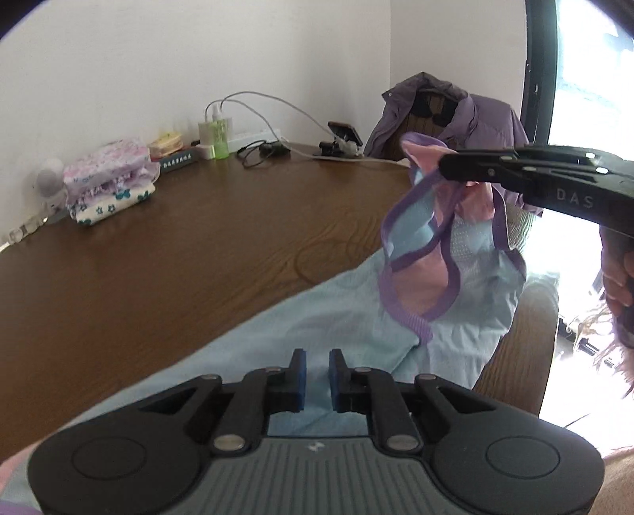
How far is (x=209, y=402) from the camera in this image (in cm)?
7.8

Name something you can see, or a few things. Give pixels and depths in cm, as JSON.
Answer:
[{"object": "green bottle", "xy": [220, 139], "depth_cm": 57.0}, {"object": "purple jacket", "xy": [456, 115], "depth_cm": 67.3}, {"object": "light-blue garment", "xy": [317, 321], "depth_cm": 19.2}, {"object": "stand", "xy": [345, 137], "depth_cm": 55.9}, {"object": "brown wooden table", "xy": [198, 258], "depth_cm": 27.9}]

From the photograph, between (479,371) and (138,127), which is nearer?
(479,371)

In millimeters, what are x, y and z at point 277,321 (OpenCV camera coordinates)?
(-26, 23, 193)

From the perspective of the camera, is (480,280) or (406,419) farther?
(480,280)

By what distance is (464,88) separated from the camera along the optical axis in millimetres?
892

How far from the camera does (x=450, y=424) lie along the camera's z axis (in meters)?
0.062

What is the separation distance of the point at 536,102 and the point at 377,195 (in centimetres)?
102.3

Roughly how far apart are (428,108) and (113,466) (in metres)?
1.028

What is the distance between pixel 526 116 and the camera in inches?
31.09

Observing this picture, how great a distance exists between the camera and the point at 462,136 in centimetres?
68.8

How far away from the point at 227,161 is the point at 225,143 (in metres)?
0.061

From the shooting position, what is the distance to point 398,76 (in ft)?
3.367

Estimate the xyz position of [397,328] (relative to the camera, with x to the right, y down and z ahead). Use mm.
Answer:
(52, 27, 183)

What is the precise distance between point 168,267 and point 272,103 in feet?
2.355

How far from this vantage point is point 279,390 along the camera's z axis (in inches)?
3.78

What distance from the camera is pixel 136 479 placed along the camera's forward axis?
0.127 ft

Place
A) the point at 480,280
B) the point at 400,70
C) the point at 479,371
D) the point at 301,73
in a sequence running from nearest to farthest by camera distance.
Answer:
1. the point at 479,371
2. the point at 480,280
3. the point at 301,73
4. the point at 400,70
